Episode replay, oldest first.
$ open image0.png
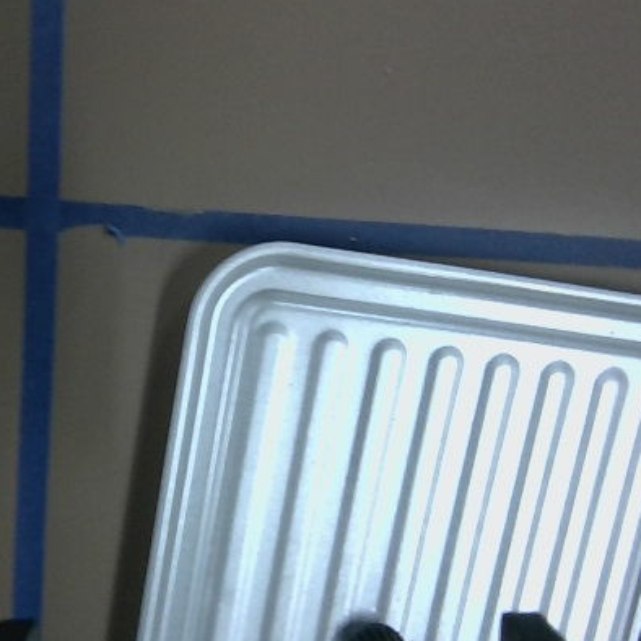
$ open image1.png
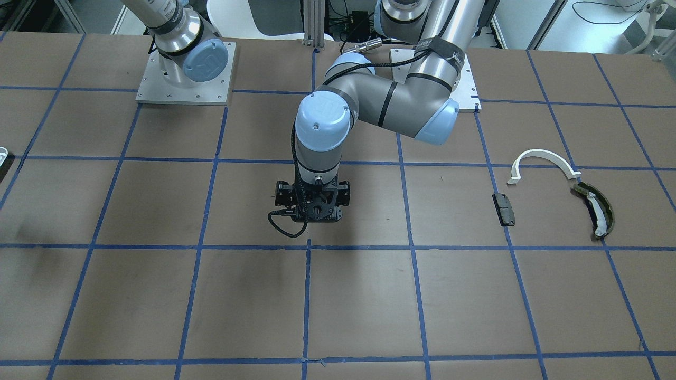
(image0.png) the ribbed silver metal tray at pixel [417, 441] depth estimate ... 0.258 m
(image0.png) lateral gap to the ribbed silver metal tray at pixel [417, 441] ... 0.059 m right
